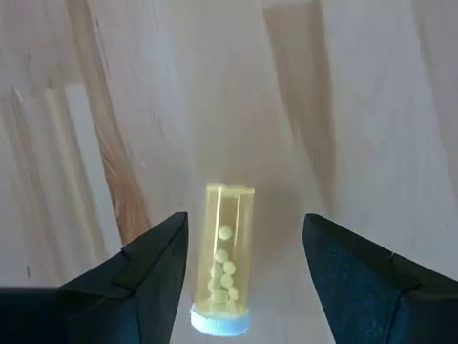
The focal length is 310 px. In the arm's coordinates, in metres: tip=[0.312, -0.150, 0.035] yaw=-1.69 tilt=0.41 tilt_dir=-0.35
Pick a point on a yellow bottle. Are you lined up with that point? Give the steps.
Yellow bottle: pixel (228, 258)
Where the gripper would land: (237, 218)
Offset right in the image ≈ -0.005 m
Offset up in the image ≈ -0.018 m
Image right, in the arm's axes = (cos(yaw), sin(yaw)) = (cos(-1.69), sin(-1.69)) = (-0.119, -0.993)
Image up, in the arm's axes = (-sin(yaw), cos(yaw)) = (0.993, -0.119)
Move = offset right · image right + offset up · image up = -0.005 · (-0.119, -0.993) + (-0.018) · (0.993, -0.119) = (-0.017, 0.007) m
Goal = tip + move = (0.312, -0.150) + (-0.017, 0.007) = (0.295, -0.143) m
Distance to move = √((-0.017)² + 0.007²) = 0.018 m
Lined up (within 0.02 m)? 0.018 < 0.02, so yes
